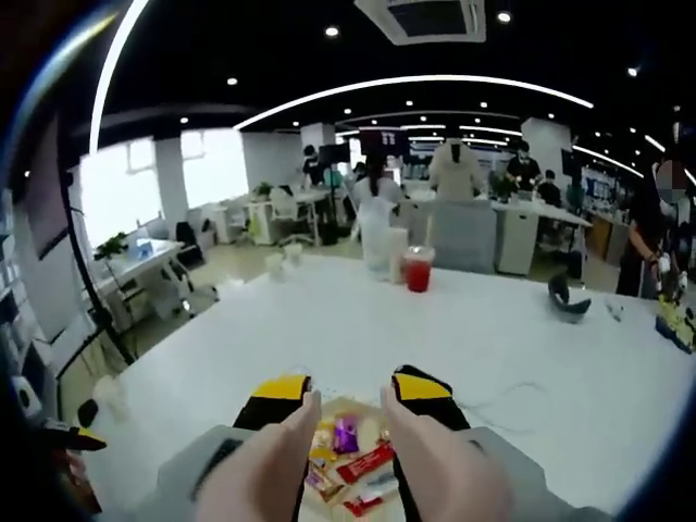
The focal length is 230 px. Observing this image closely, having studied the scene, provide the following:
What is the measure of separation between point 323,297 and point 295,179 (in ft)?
20.694

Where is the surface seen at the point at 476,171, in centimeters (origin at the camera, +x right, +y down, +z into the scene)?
(115.5, -91.4, 176.7)

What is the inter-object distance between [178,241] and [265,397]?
2.508 meters

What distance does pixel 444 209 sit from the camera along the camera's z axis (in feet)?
3.943

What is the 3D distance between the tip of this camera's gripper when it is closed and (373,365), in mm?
339

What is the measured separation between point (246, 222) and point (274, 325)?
396.4 cm

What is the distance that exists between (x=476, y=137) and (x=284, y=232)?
5.480m

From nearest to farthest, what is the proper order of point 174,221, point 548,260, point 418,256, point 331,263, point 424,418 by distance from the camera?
point 424,418
point 418,256
point 331,263
point 548,260
point 174,221

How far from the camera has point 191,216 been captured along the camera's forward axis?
2017 mm

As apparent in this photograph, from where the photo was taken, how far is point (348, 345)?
0.499 m

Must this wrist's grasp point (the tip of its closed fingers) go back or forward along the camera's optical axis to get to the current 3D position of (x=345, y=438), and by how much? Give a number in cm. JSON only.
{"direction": "forward", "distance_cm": 14.6}

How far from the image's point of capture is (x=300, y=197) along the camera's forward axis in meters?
3.361

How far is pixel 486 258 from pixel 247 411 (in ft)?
4.266

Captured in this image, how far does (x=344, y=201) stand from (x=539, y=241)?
3.540 metres

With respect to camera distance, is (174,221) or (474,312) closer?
(474,312)

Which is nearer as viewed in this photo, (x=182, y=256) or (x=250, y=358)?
(x=250, y=358)

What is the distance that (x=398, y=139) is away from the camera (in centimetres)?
237.9

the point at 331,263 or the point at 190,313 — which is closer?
the point at 331,263

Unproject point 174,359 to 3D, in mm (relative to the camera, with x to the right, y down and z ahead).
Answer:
(-469, 236, 442)

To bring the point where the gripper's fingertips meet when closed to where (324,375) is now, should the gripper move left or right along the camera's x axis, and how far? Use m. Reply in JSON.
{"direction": "left", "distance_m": 0.065}

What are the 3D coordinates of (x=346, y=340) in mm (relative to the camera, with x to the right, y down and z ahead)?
(-13, 163, 513)

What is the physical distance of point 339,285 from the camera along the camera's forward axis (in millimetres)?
761

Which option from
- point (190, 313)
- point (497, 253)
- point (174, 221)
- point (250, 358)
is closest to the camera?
point (250, 358)

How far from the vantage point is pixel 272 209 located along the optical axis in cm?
353.8

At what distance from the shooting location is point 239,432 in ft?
0.169

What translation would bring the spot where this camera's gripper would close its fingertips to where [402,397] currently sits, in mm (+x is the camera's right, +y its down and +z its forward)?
(10, -2, -43)

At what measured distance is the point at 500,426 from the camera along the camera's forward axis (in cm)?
25.5
